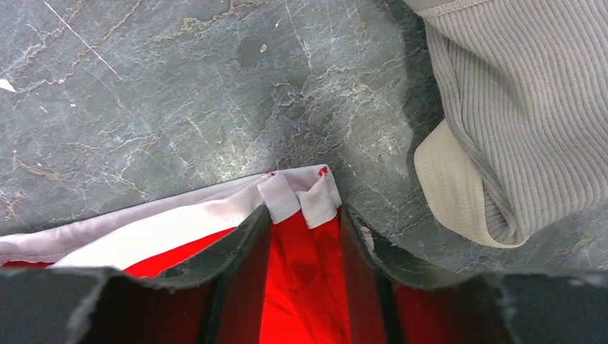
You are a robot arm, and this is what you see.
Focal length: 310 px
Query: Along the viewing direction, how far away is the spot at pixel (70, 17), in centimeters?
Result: 13.7 centimeters
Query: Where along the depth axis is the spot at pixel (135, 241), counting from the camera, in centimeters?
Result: 15.2 centimeters
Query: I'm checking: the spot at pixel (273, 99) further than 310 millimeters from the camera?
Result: No
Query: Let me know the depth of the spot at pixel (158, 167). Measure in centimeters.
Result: 15.2 centimeters
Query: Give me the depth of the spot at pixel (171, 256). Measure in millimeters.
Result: 154 millimeters
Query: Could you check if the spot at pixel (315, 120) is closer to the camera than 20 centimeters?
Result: Yes
